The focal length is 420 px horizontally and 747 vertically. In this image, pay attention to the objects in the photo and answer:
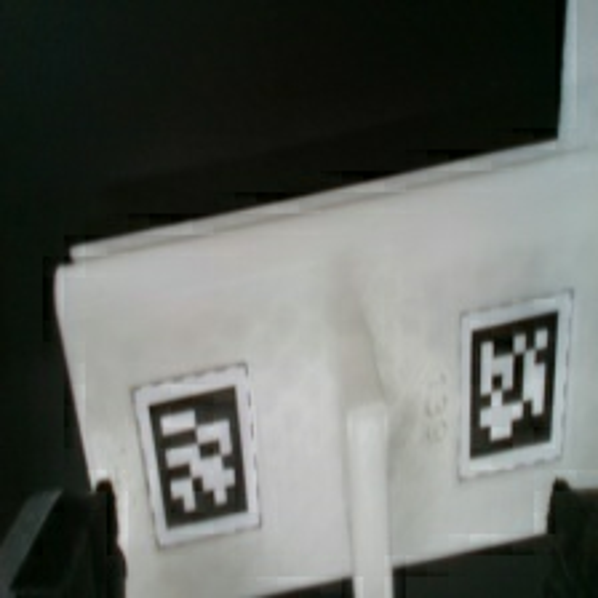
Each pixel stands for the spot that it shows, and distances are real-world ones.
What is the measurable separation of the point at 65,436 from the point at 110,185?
0.041 m

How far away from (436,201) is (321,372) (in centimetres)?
3.3

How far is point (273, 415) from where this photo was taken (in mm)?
98

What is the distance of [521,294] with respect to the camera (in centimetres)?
9.4

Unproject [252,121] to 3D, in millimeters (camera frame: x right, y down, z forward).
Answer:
(-12, -22, 96)

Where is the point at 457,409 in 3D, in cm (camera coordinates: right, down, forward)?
(3.6, 1.5, 10.0)

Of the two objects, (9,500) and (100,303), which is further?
(9,500)

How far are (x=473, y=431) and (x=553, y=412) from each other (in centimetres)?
1.9

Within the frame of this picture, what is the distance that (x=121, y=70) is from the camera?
9.2 cm

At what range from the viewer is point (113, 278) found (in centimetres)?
9.1

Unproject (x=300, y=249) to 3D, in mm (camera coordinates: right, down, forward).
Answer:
(-1, -5, 91)

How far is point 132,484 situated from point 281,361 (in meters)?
0.039

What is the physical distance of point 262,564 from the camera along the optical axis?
0.106 metres

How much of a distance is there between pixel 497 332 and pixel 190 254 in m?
0.069

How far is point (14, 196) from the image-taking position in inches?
3.80

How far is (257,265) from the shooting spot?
9.1 centimetres

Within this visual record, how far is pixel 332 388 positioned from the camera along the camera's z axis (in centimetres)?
9.7

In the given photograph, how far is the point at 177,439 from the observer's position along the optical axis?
0.098m

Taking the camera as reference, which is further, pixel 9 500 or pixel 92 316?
pixel 9 500

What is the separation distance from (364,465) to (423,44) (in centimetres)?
5.4
